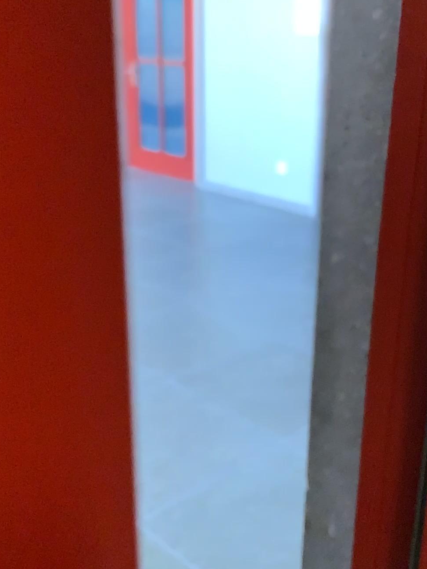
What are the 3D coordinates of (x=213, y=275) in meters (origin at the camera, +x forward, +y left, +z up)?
(4.62, 0.00, 0.06)

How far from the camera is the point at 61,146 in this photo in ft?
1.01

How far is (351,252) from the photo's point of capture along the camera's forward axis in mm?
426

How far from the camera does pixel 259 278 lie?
4.47 m

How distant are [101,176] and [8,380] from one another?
0.33ft

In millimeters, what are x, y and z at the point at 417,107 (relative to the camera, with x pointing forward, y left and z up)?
(250, -71, 62)

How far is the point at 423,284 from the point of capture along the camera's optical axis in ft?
0.86

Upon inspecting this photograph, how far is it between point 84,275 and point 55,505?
120 mm

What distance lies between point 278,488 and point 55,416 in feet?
7.29

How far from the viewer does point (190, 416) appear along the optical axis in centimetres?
291

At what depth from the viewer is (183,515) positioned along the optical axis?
2.31 meters

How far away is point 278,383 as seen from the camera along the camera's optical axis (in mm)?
3175

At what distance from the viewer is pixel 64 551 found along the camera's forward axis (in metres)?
0.38

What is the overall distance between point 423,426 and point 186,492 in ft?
7.44

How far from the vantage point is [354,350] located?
45 cm

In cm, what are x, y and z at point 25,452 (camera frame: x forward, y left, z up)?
(34, 9, -8)
